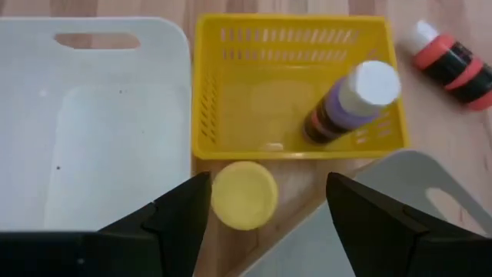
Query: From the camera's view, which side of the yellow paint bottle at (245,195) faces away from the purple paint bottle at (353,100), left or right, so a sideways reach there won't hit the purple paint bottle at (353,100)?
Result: Left
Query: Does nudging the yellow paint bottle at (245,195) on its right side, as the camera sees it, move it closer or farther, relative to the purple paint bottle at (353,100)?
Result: Farther
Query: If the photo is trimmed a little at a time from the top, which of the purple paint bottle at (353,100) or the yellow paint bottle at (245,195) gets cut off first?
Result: The purple paint bottle
